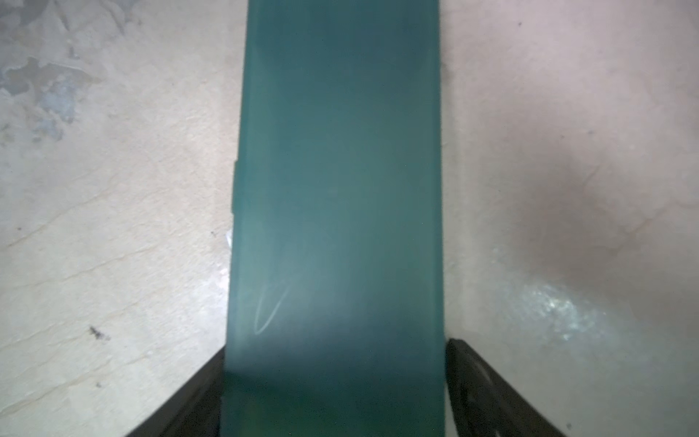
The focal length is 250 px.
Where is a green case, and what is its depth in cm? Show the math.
Position in the image: (350, 59)
Edge pixels: (234, 218), (441, 218)
Size in pixels = 441 - 234 = 207 px
Real size: about 8.7 cm
Depth = focal length * real size / size in pixels = 250 * 8.7 / 207 = 10.5 cm
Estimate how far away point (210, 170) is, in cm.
11.1
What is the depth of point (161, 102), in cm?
11.5
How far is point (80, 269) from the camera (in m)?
0.110
